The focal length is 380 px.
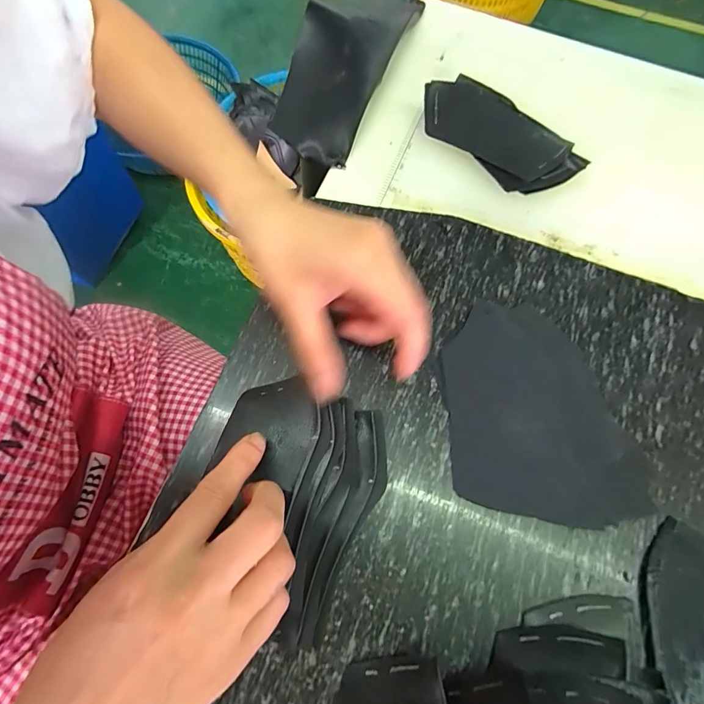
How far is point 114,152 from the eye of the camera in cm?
109.6

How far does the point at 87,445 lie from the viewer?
0.312 metres

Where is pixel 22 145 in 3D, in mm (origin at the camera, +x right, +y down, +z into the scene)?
(-185, -115, 212)

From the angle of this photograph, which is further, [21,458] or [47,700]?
[21,458]

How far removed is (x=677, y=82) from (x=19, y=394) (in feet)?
1.964

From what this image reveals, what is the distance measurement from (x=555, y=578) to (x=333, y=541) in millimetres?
130

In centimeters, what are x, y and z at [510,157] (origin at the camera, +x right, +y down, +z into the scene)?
(12.7, -15.5, 31.8)

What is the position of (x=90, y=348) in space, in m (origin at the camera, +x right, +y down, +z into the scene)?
(-0.250, -0.002, 0.353)

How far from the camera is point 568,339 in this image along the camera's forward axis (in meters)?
0.272

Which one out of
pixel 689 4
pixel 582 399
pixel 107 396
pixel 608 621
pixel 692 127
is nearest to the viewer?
pixel 608 621

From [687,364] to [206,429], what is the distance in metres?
0.331

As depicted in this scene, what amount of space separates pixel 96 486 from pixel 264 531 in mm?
230

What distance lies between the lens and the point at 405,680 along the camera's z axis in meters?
0.187

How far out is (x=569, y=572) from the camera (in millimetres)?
219

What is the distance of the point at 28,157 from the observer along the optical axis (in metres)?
0.218

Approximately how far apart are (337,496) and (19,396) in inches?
7.36

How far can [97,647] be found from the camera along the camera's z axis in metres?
0.140

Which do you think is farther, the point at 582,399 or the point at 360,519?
the point at 582,399

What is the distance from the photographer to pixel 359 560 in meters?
0.214

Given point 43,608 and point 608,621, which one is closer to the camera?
point 608,621

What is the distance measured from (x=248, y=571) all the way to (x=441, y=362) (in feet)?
0.561

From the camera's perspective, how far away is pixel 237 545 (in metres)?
0.158

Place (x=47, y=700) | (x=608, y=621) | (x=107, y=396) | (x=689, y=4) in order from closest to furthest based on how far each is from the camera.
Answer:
(x=47, y=700)
(x=608, y=621)
(x=107, y=396)
(x=689, y=4)
